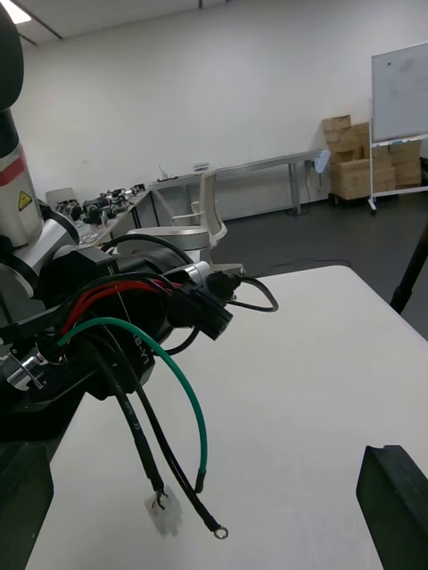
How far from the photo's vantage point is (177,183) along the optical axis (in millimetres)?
4664

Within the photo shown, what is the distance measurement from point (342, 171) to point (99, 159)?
322.8 cm

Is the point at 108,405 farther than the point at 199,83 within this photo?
No

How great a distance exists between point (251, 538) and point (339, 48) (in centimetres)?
527.4

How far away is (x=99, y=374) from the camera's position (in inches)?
9.87

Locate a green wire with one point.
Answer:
[193,400]

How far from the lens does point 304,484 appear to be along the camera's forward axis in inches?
18.72

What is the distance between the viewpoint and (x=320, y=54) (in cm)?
430.2

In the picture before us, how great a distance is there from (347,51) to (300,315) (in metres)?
4.747

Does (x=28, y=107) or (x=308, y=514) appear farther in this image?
(x=28, y=107)

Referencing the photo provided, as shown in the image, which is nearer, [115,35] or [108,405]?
[108,405]

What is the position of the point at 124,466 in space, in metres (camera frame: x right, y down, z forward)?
(-0.137, 0.293, 0.565)

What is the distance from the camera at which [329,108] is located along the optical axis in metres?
4.516

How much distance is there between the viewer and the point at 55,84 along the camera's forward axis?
173.72 inches

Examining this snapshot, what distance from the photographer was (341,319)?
84.8cm

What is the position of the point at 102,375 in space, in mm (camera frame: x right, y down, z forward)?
(-76, 63, 248)

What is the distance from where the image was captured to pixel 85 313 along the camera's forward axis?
0.239m

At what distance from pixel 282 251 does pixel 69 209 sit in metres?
2.153
